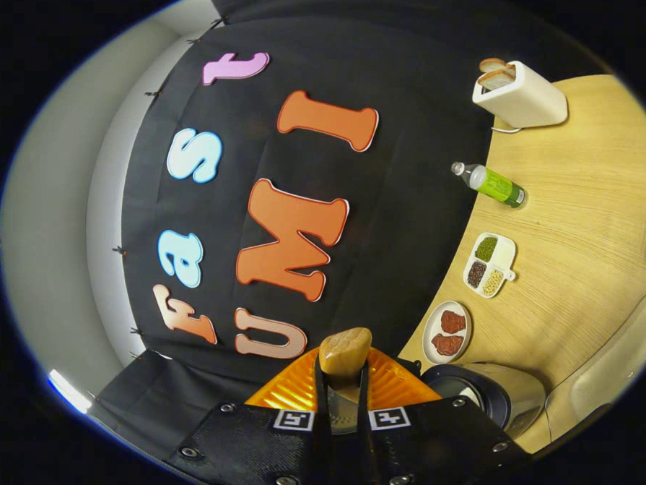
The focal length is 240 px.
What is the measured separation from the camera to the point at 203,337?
87.9 centimetres

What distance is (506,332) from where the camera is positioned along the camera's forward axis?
0.346 metres

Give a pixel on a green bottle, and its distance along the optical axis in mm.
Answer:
(491, 183), 374 mm

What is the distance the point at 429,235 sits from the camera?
68.4 cm

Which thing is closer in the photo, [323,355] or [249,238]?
[323,355]

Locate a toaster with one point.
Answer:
(520, 94)

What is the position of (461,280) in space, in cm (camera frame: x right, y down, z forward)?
(41.8, 13.2, 60.2)

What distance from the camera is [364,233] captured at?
699 millimetres

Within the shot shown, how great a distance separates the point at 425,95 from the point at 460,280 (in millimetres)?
687

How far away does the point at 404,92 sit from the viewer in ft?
1.830

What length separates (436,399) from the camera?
69mm

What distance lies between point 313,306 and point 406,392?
0.728 metres

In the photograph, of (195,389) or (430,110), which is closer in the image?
(430,110)

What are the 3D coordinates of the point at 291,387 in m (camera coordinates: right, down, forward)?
(-0.016, 0.077, 0.088)

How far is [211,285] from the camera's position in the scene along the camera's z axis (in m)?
0.793

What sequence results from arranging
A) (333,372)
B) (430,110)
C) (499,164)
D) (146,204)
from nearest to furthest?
(333,372) < (499,164) < (430,110) < (146,204)

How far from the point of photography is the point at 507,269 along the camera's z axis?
0.399m

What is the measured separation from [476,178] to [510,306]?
32.7 centimetres

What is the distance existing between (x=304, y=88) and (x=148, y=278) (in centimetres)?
106.5
